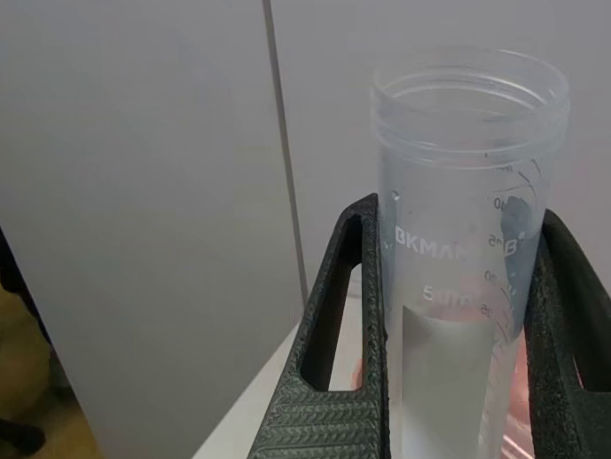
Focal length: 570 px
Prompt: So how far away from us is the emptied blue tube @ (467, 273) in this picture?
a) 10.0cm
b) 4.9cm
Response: a

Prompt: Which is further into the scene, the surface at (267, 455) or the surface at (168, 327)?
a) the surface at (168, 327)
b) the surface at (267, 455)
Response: a

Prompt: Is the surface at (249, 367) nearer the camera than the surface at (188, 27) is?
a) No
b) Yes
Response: a

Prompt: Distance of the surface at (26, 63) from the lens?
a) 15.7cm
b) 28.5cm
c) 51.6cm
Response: c

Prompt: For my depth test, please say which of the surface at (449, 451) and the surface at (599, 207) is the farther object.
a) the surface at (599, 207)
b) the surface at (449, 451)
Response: a

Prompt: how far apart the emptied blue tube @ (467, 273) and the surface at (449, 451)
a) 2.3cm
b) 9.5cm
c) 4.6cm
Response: c

